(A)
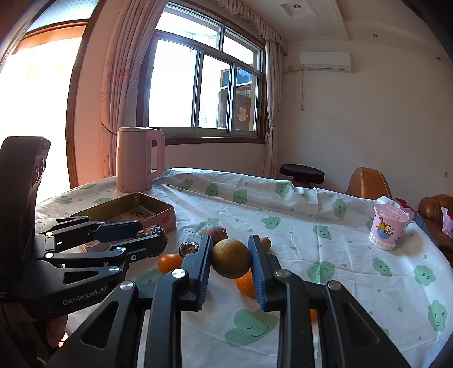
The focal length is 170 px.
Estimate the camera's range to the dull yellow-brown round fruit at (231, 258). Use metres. 0.099 m
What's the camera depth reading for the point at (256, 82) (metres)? 2.098 m
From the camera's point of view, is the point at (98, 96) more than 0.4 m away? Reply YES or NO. YES
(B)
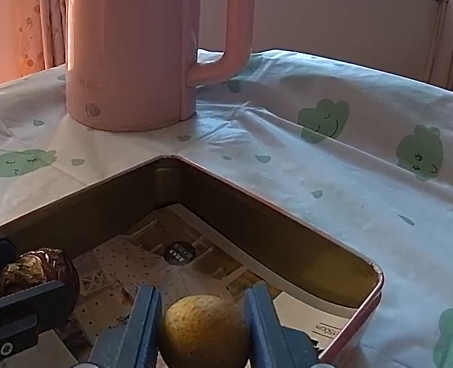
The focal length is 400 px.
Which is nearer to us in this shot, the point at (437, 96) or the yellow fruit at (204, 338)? the yellow fruit at (204, 338)
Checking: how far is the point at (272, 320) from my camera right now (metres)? 0.099 m
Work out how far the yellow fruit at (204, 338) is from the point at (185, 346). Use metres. 0.006 m
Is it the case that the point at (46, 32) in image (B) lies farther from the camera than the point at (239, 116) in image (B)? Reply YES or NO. YES
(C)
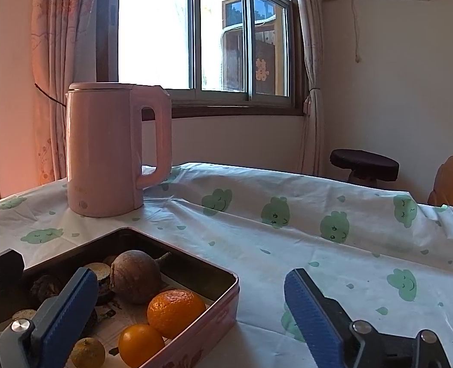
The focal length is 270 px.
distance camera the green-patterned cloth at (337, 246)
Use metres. 0.334 m
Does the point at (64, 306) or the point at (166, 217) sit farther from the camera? the point at (166, 217)
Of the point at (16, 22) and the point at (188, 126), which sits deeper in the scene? the point at (188, 126)
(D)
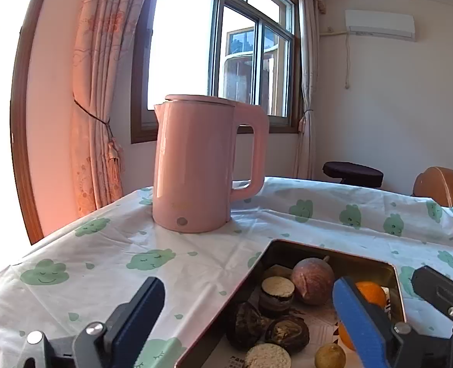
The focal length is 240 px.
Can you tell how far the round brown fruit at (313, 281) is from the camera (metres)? 0.196 m
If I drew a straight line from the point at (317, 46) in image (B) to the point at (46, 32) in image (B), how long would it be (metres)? 1.080 m
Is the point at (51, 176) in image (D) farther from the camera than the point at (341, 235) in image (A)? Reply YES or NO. YES
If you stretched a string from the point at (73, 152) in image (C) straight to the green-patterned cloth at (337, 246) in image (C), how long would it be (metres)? 0.422 m
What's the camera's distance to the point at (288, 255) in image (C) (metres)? 0.313 m
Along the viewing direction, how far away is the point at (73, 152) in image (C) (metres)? 0.371 m
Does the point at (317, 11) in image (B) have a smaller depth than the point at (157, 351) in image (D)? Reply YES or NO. NO
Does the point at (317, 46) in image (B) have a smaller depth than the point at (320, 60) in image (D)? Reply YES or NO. YES
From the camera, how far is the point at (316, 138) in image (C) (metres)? 2.258 m
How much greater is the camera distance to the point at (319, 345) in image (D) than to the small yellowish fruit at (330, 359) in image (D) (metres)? 0.033 m
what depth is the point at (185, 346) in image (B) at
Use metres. 0.097 m
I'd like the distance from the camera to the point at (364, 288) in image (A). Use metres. 0.185 m
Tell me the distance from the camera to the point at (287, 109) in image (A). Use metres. 2.355 m
